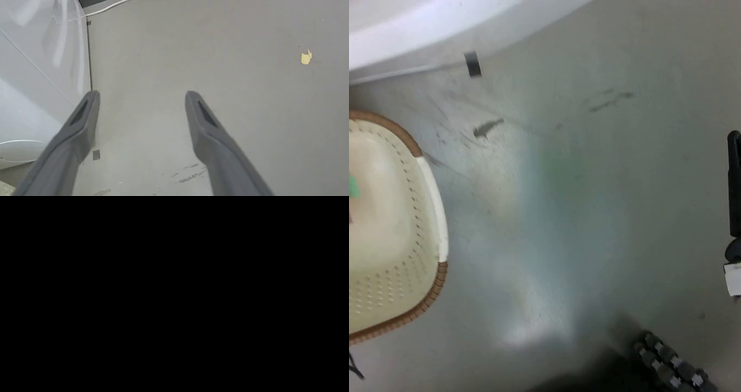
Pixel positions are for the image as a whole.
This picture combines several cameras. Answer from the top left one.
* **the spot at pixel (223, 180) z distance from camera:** 2.9in
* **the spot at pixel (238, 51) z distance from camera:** 21.5in
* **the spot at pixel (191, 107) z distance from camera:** 4.0in
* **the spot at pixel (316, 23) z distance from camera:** 22.4in
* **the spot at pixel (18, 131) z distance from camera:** 11.5in
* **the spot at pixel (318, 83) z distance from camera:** 19.2in
